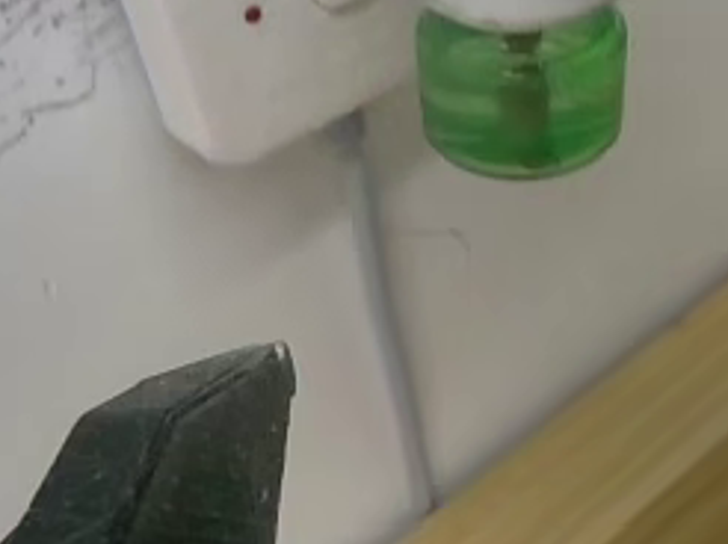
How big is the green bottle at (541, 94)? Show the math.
Actual size ≈ 4.0 cm
Edges: (422, 97), (623, 93)
Size in pixels = √((623 − 422)² + (97 − 93)²) = 201 px
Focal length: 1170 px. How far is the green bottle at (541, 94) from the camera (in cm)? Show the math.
Depth = focal length × actual size ÷ size in pixels = 1170 × 4.0 ÷ 201 = 23.3 cm
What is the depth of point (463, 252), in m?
0.36
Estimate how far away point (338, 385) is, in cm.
34.7
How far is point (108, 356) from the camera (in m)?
0.28
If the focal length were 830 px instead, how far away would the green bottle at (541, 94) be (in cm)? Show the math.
Depth = focal length × actual size ÷ size in pixels = 830 × 4.0 ÷ 201 = 16.5 cm
